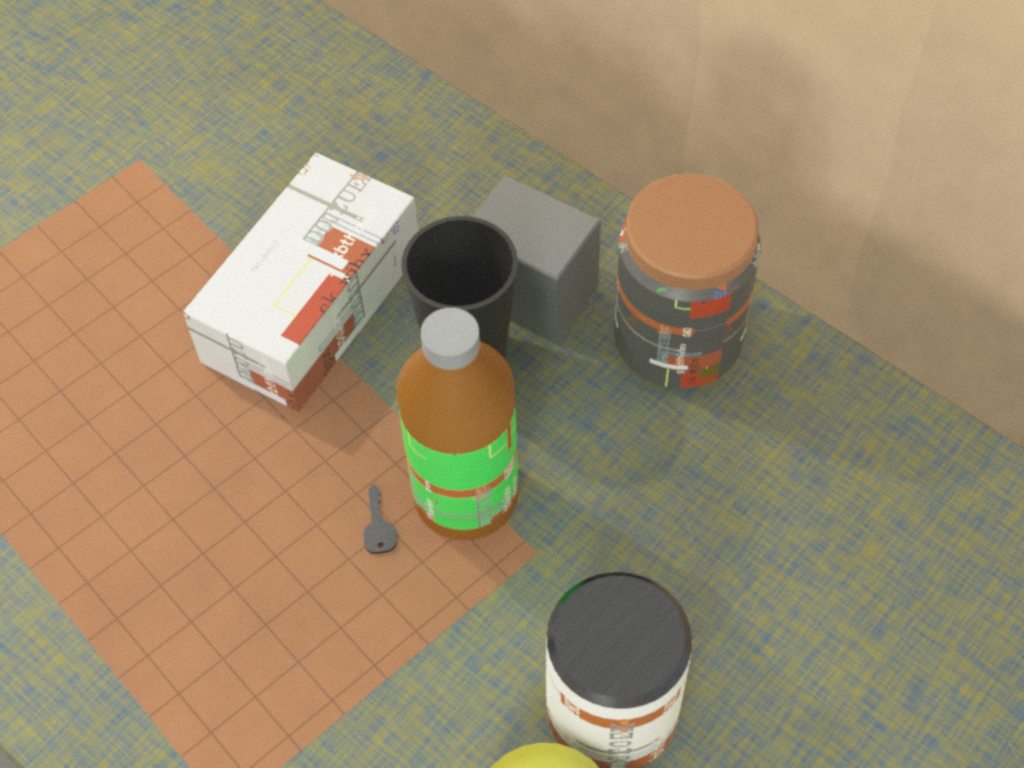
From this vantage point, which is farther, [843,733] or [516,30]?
[516,30]

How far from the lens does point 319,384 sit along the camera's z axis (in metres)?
0.993

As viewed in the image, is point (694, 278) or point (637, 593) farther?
point (694, 278)

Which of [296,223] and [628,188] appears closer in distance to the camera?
[296,223]

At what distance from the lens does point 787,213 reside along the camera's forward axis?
1263mm

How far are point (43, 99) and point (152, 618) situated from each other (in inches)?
16.87

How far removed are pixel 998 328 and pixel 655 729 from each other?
0.525 m

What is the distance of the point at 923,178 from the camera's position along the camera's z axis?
1.123 meters

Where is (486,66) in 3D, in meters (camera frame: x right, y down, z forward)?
(-0.023, -0.292, 1.421)

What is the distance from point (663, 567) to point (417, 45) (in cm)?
72.8

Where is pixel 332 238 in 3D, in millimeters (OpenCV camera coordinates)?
(-114, -92, 983)

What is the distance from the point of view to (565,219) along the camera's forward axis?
3.179ft

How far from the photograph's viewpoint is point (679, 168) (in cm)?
132.4

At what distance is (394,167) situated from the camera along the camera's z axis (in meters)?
1.089

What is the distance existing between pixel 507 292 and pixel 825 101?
0.362 meters

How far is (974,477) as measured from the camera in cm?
95.0

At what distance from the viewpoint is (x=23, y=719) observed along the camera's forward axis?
881 mm
